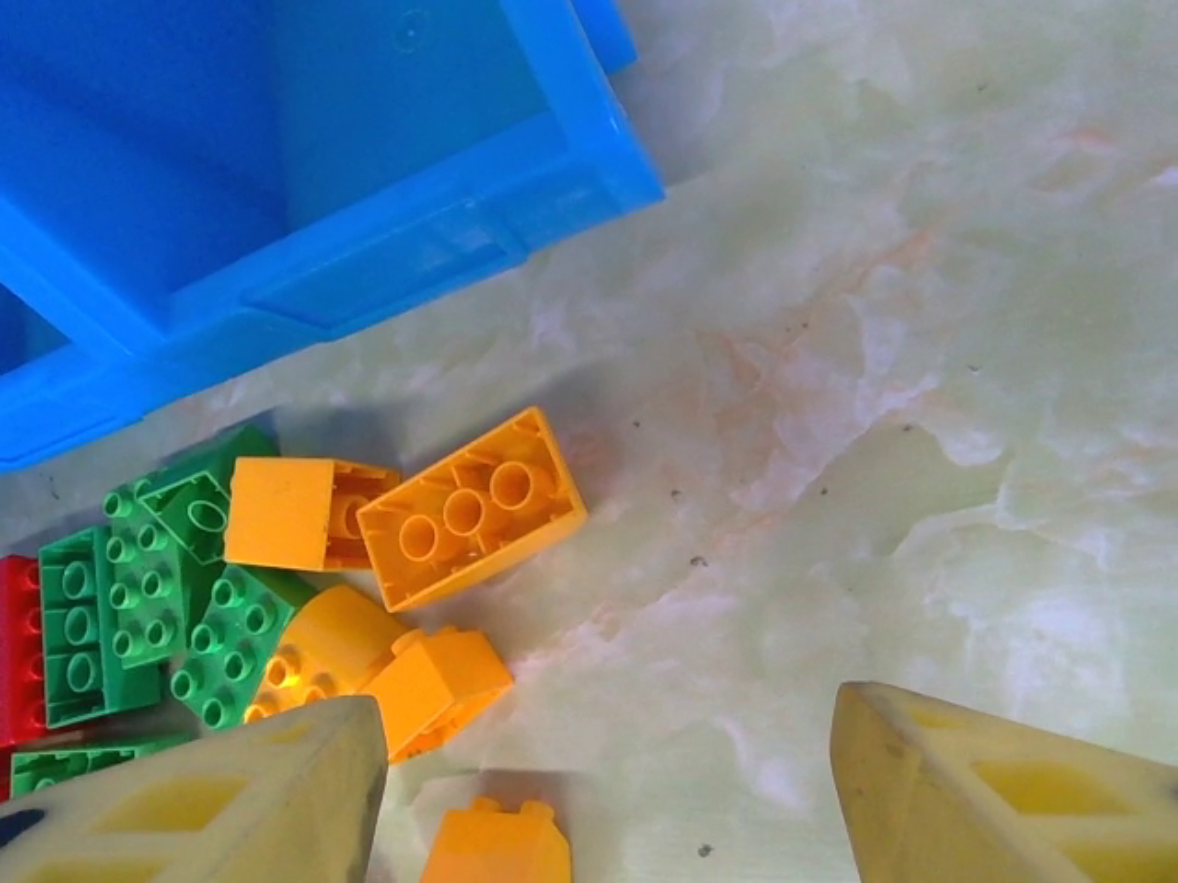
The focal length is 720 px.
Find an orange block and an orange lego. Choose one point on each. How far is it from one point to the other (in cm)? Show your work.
Orange block: pixel (485, 845), depth ~ 18.2 cm
Orange lego: pixel (501, 497), depth ~ 19.2 cm
Difference in the image plane ~ 8.8 cm
Depth difference = 19.2 - 18.2 = 1.0 cm
Straight-line distance = sqrt(difference in the image plane**2 + depth difference**2) = sqrt(8.8**2 + 1.0**2) = 8.9 cm
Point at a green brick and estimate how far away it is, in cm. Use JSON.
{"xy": [254, 602], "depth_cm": 22.0}
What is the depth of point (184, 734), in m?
0.244
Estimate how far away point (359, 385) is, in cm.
24.2
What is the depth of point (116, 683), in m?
0.237
